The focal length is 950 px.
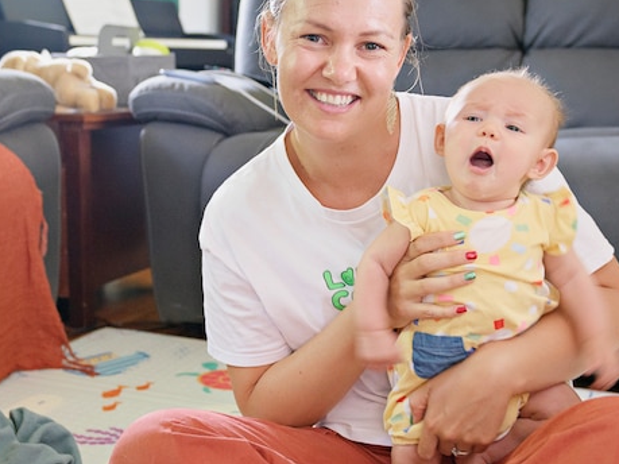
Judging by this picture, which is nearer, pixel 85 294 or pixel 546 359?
pixel 546 359

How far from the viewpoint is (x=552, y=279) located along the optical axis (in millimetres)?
1034

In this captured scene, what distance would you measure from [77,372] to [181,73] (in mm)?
823

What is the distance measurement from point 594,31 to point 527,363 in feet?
6.03

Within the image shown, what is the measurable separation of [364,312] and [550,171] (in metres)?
0.28

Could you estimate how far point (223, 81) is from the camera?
238cm

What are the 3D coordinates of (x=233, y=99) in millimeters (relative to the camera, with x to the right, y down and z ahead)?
(-181, -317, 2282)

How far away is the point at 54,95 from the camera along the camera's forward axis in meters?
2.33

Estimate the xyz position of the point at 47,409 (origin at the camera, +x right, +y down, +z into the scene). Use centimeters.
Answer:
(-51, 35, 183)

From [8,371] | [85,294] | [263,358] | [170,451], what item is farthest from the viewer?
[85,294]

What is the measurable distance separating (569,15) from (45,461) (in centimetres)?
187

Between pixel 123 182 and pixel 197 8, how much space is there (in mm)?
2491

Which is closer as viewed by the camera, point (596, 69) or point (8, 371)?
point (8, 371)

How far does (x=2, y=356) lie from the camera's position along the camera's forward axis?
1.97 meters

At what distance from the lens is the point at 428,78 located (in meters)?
2.64

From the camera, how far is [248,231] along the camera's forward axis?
43.5 inches

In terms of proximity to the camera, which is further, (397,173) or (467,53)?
(467,53)

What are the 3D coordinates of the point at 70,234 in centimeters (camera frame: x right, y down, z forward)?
(-61, 1, 241)

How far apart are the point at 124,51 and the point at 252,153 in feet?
3.72

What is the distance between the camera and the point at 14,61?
263 cm

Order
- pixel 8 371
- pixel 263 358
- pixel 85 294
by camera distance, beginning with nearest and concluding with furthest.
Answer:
pixel 263 358
pixel 8 371
pixel 85 294

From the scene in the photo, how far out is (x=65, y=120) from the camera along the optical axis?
2.39 metres

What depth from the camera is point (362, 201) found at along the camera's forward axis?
3.66 ft
